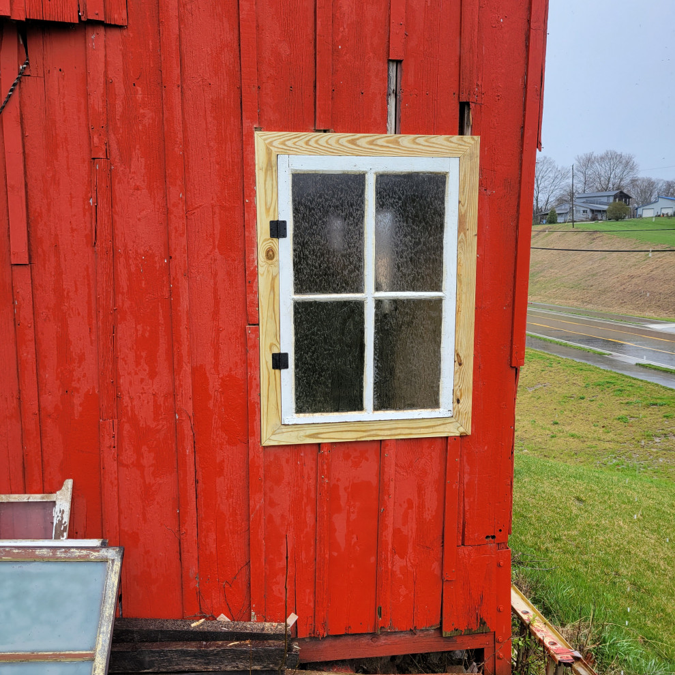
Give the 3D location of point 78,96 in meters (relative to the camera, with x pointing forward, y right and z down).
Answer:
(2.24, -1.11, -1.03)

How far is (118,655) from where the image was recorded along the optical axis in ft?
7.35

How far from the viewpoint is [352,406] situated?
2.50m

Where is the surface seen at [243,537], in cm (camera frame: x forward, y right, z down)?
(251, -45, 96)

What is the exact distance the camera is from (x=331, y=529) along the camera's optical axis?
2539 millimetres

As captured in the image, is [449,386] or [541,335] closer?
[449,386]

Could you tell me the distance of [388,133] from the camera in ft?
7.89

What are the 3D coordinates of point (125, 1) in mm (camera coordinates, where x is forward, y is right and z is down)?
(2217, -896, -1423)

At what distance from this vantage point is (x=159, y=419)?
2412mm

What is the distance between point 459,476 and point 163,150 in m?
2.07

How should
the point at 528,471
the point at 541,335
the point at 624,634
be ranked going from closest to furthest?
the point at 624,634 < the point at 528,471 < the point at 541,335

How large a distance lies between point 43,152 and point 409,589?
104 inches

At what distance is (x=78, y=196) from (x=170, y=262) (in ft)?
1.54

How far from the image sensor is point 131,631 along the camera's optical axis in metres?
2.31

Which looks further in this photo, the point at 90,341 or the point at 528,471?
the point at 528,471

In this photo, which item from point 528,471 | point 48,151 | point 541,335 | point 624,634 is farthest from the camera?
point 541,335

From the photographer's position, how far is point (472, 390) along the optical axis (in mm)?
2572

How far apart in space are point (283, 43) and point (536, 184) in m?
82.4

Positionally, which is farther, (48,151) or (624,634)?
(624,634)

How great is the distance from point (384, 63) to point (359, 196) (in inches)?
23.8

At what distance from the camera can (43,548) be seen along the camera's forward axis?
2.09m

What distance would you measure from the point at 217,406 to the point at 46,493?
0.87 m

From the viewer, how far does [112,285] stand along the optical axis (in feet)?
7.64
